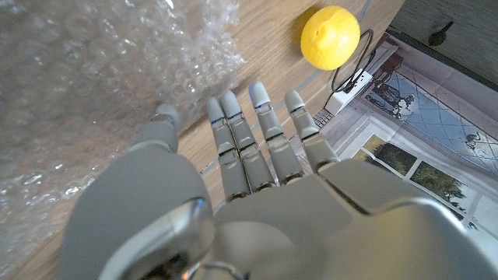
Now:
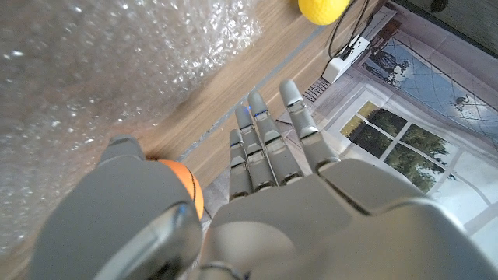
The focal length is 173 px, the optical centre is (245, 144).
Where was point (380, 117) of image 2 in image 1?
[387, 152]
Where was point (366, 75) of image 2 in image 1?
[370, 107]
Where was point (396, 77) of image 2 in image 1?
[401, 111]
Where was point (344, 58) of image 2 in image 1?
[347, 92]
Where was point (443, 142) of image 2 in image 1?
[458, 184]
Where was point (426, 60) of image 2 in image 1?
[432, 95]
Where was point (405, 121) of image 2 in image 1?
[415, 158]
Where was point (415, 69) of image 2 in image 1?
[421, 104]
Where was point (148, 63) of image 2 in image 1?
[127, 118]
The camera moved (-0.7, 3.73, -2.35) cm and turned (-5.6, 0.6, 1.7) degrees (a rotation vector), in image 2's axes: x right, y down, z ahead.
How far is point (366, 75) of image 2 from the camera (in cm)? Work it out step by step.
In image 1: (370, 107)
Lens distortion: small, but non-square pixels can throw off triangulation
Estimated depth ≈ 59.9 cm
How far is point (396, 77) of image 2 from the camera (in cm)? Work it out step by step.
In image 1: (401, 111)
Lens distortion: small, but non-square pixels can throw off triangulation
Estimated depth ≈ 57.9 cm
